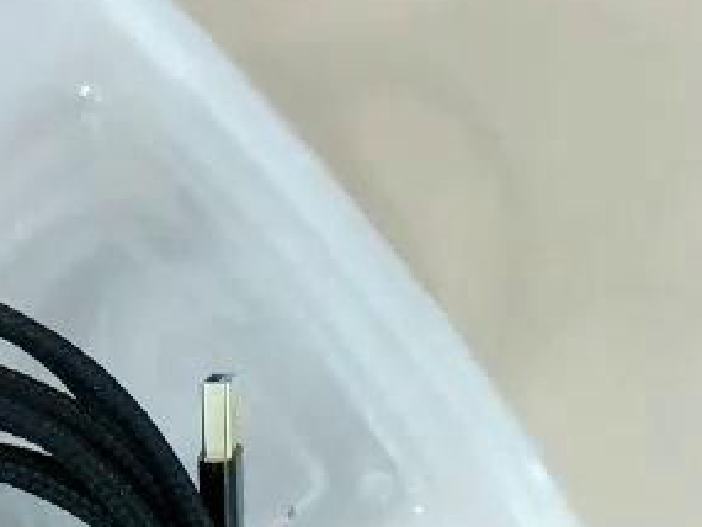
straight-line distance the surface at x=311, y=422 to the surface at x=624, y=291 (cm)	10.2
distance from the surface at x=390, y=279 to the surface at x=139, y=249 (cm)	12.4
line length the surface at x=449, y=198 to the surface at x=259, y=18 (cm)	7.5
camera depth of the surface at x=311, y=422 (cm)	25.5
which farther the surface at x=139, y=249 or the surface at x=390, y=279	surface at x=139, y=249
the surface at x=449, y=198 camera range (cm)	25.9
the surface at x=624, y=291 camera depth (cm)	26.4
